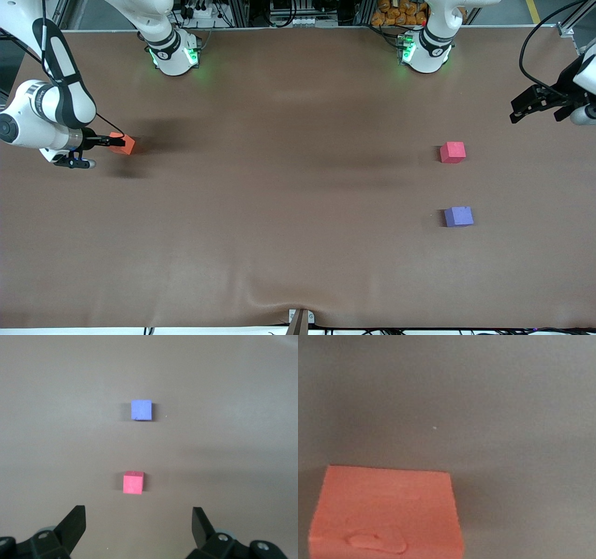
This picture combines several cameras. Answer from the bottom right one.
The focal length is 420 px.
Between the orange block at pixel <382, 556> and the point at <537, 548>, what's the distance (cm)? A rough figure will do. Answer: 11
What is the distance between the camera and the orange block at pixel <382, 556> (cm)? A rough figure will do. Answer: 16
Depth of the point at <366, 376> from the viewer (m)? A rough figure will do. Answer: 0.19
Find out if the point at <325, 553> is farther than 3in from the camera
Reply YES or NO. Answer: YES
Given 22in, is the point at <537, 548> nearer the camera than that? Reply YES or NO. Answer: YES
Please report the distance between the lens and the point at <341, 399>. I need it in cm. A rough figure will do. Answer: 19
